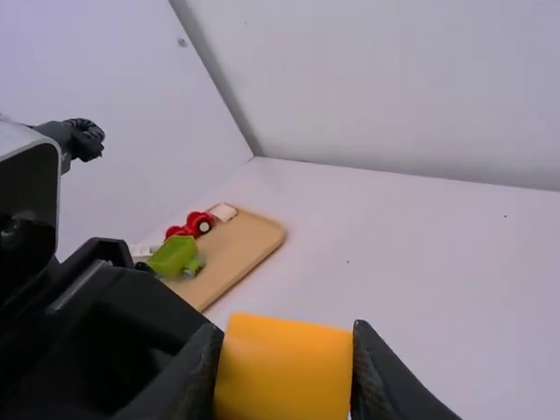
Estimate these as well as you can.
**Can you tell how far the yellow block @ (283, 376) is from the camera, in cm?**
~8.2cm

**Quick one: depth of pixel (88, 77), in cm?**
~67.8cm

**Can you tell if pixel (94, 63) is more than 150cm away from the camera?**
Nope

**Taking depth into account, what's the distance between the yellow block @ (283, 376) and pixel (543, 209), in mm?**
~386mm

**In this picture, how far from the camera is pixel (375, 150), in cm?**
~58.6cm

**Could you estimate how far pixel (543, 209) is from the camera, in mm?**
~358mm

